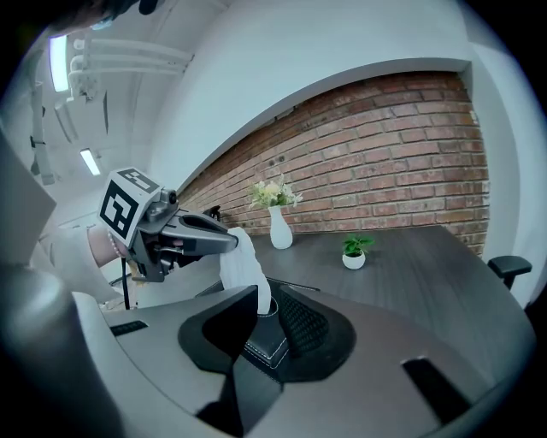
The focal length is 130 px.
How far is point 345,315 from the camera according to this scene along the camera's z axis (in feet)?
0.17

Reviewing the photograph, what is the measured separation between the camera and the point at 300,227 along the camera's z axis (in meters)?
0.74

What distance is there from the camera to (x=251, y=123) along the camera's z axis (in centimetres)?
60.0

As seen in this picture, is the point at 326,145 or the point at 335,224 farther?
the point at 335,224

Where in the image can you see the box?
[264,347]

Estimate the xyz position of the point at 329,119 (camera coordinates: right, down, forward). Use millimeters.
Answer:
(267, -480, 480)

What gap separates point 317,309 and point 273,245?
0.62 m

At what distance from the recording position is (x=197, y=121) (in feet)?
2.73

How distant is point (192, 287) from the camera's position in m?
0.42

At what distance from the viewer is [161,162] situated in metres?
1.70

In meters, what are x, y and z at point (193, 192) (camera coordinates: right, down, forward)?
(-0.969, -0.362, 1.431)

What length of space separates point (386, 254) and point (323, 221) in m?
0.35

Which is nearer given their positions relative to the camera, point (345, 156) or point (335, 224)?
point (345, 156)

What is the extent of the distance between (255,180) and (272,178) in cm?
14.0

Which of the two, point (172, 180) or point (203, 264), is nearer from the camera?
point (203, 264)

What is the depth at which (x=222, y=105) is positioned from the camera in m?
0.64

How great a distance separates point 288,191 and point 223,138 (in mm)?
584

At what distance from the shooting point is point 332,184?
22.62 inches
